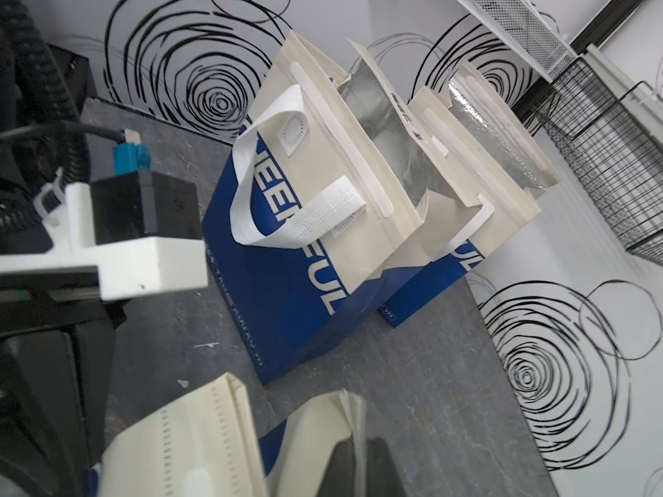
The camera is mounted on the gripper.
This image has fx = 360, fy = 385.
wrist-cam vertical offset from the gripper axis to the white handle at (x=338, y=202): Up 2 mm
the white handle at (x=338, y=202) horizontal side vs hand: Left
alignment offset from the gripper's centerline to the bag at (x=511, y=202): Right 174 mm; down 50 mm
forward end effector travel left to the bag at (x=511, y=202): 341 mm
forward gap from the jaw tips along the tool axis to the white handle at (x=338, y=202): 186 mm
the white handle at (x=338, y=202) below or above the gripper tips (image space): Above
